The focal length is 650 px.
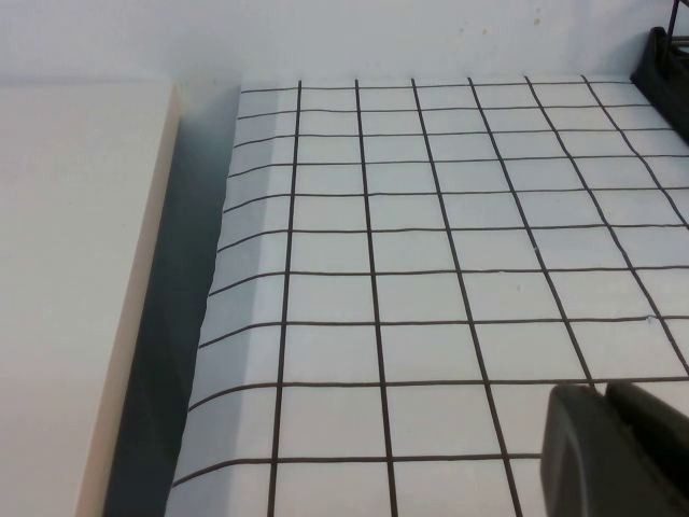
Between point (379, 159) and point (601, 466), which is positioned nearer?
point (601, 466)

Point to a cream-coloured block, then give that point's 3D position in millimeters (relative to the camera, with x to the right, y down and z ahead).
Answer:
(65, 292), at (-157, 15, 368)

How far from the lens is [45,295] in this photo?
14.45 inches

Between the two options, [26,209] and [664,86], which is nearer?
[26,209]

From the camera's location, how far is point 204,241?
64.7cm

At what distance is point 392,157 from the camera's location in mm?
491

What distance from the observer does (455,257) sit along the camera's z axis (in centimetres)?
39.9

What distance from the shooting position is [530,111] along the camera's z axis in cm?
54.7

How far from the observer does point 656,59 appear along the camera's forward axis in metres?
0.554

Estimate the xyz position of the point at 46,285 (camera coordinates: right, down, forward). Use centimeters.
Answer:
(-16.9, 1.2, 37.3)

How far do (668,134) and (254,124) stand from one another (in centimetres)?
32.6

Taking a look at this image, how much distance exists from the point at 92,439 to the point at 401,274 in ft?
0.616

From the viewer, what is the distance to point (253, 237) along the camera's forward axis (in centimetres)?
42.2

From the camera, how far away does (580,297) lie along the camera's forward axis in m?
0.370

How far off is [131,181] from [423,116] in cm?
23.7

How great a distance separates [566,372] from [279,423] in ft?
0.511

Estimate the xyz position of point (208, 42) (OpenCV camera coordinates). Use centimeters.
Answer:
(-11.8, -19.0, 56.1)

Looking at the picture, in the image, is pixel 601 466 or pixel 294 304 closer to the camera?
pixel 601 466
